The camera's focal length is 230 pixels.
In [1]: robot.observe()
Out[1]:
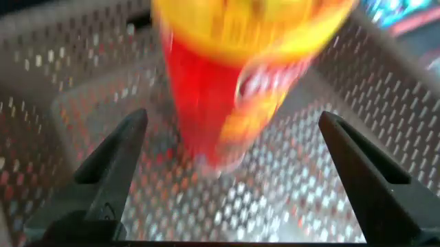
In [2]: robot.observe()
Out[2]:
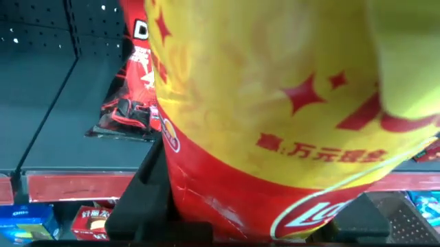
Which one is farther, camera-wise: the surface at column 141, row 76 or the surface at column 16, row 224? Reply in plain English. Looks like the surface at column 16, row 224.
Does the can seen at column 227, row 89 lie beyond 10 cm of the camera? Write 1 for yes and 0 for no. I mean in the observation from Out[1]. 0
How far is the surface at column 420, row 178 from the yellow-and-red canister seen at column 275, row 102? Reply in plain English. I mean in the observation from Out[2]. 61.3 cm
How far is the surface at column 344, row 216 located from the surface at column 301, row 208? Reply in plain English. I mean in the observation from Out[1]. Around 4.5 cm, point to point.
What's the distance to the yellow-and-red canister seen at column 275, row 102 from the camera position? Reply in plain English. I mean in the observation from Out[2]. Maybe 4.2 cm.
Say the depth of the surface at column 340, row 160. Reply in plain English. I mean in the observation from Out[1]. Estimated at 10.2 cm.
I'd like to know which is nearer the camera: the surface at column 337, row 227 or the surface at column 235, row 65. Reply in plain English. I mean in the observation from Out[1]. The surface at column 235, row 65 is the nearer one.
